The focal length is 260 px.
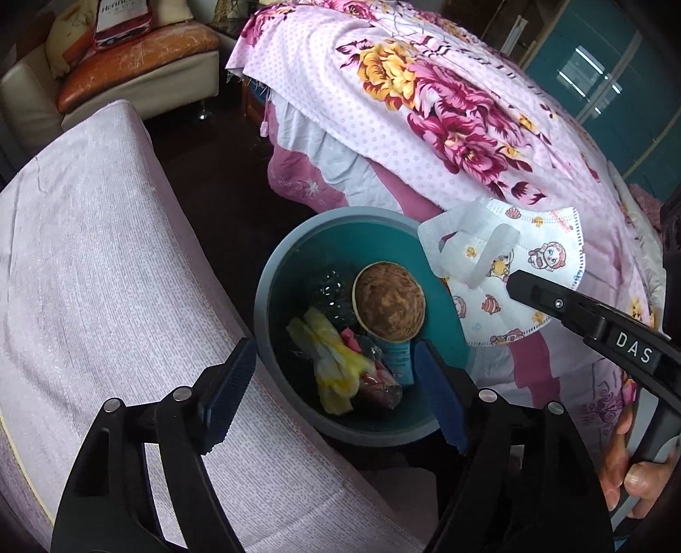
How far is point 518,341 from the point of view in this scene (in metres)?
0.28

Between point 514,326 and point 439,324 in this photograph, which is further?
point 439,324

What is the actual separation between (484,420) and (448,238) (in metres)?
0.13

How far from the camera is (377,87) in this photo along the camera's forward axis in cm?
24.9

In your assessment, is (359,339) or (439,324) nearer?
(359,339)

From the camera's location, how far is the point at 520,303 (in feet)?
0.44

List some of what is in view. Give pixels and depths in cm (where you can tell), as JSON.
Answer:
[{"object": "floral bedspread", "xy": [447, 106], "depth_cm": 22.3}, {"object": "teal bin", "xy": [298, 264], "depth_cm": 26.9}, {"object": "yellow wrapper", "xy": [334, 362], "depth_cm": 24.7}, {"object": "lilac-covered bench", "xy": [107, 255]}, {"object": "brown paper bowl", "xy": [390, 302], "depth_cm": 34.3}]

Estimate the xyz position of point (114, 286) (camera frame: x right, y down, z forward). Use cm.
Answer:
(-14.6, 0.6, 13.0)

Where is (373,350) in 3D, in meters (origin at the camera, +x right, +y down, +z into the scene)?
(0.041, 0.075, 0.260)

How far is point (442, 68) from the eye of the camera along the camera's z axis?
0.25 m

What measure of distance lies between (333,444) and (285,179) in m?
0.51

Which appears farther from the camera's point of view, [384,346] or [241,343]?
[384,346]

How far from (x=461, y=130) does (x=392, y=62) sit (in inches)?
5.65

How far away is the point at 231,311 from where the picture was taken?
6.84 inches

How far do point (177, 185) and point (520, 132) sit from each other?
98.1 cm

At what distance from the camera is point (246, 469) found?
0.357ft

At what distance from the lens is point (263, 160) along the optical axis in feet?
2.92

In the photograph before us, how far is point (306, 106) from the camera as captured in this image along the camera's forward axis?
0.36 m
